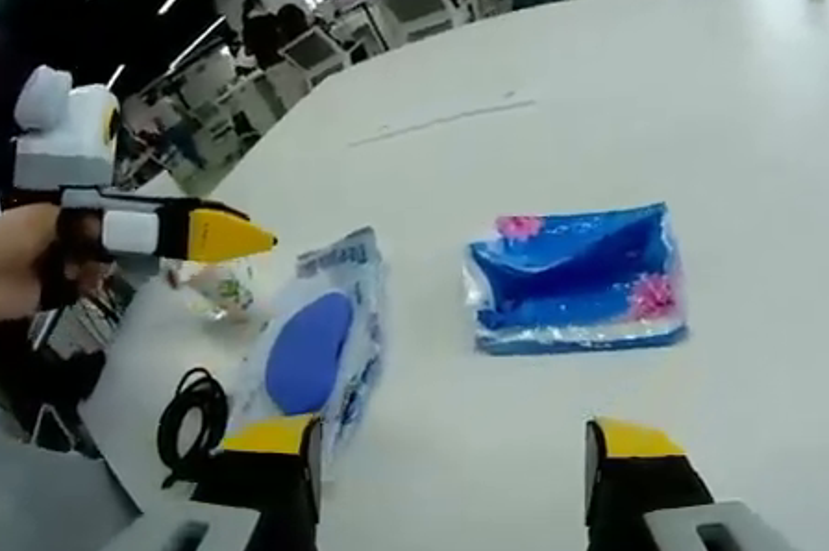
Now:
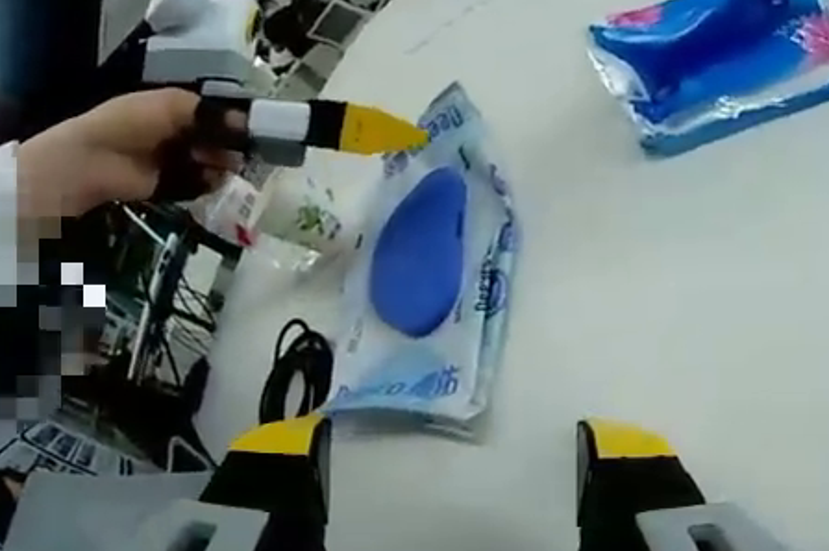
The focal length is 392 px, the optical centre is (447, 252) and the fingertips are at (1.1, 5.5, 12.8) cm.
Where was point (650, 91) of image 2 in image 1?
[497, 302]
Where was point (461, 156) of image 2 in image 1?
[356, 290]
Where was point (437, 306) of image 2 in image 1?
[311, 400]
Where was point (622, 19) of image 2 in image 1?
[510, 223]
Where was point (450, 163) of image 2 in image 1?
[346, 292]
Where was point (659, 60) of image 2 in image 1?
[511, 284]
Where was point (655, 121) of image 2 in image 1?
[490, 328]
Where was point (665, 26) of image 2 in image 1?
[531, 253]
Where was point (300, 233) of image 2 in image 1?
[220, 298]
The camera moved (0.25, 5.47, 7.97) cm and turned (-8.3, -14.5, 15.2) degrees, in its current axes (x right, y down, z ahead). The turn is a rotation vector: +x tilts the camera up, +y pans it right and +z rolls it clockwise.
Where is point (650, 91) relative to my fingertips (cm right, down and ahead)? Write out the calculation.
In image 1: (497, 302)
Lens distortion: too large to triangulate
Estimated depth: about 15.3 cm
Right of the camera: about 9.4 cm
Down from the camera: about -7.5 cm
From the fingertips = (right, down, depth) - fingertips = (9.4, -7.5, 15.3) - (1.1, 5.5, 12.8) = (8.3, -13.0, 2.5) cm
Would the fingertips close on that exact spot? no
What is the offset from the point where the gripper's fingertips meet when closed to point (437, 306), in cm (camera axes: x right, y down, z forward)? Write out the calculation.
In image 1: (311, 400)
Lens distortion: too large to triangulate
Estimated depth: about 19.9 cm
Right of the camera = (x - centre x) * depth / focal length = (437 - 447) * 19.9 / 392 = -0.5 cm
Down from the camera = (y - centre y) * depth / focal length = (306 - 252) * 19.9 / 392 = 2.7 cm
From the fingertips = (right, down, depth) - fingertips = (-0.5, 2.7, 19.9) - (1.1, 5.5, 12.8) = (-1.6, -2.8, 7.1) cm
Would the fingertips close on that exact spot? no
